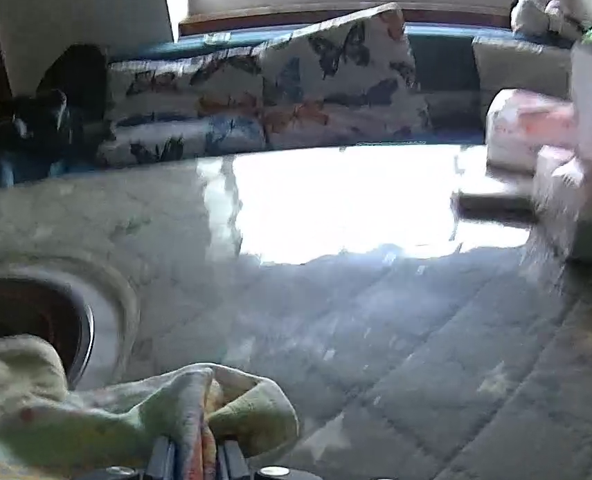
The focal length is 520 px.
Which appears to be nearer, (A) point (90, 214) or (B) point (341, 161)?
(A) point (90, 214)

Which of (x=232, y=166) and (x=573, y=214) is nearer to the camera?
(x=573, y=214)

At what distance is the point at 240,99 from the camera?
182.3 cm

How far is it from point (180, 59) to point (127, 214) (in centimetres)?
163.6

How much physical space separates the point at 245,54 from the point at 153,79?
35.3 centimetres

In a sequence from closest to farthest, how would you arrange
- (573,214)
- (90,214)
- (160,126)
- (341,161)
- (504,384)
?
(504,384) < (573,214) < (90,214) < (341,161) < (160,126)

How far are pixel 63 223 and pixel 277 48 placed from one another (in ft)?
5.009

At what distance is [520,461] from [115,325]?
0.230m

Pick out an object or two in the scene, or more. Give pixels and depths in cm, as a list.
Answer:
- quilted table cover (506, 399): 21.9 cm

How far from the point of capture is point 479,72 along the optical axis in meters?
1.861

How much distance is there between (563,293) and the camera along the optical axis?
0.295 meters

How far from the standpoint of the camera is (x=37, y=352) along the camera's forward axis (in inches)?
9.55

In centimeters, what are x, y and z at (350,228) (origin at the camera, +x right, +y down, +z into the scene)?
(4.0, -0.9, 38.5)

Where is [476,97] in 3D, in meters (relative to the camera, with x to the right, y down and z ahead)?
(0.724, -0.574, 1.901)

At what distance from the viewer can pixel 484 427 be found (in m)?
0.206

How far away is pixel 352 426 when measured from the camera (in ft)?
0.693

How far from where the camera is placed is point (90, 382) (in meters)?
0.238

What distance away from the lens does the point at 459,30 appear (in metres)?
1.941
